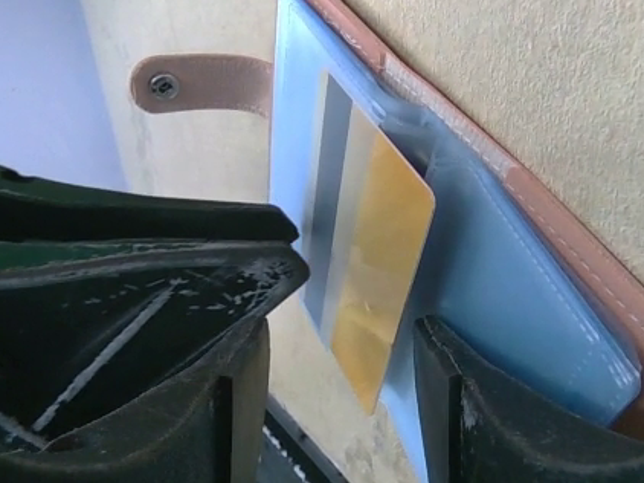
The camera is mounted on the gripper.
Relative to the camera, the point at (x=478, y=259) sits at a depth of 11.9 centimetres.
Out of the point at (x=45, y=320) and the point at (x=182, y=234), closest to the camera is the point at (x=45, y=320).
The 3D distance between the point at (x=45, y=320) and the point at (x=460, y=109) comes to 11.0 centimetres.
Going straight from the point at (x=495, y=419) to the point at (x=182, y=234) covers 11.7 centimetres.
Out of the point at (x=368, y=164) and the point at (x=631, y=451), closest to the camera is the point at (x=631, y=451).
